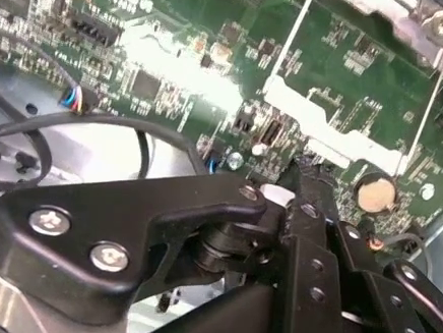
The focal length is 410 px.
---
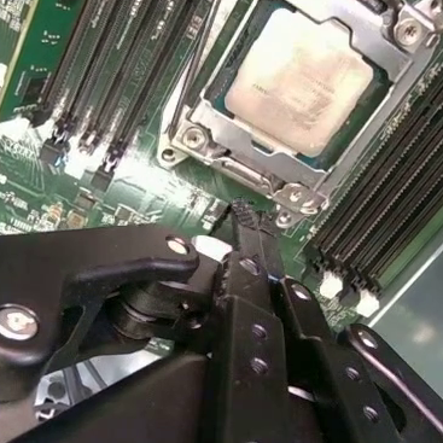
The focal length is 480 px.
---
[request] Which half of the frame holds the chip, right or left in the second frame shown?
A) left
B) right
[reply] B
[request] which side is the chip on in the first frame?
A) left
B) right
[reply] A
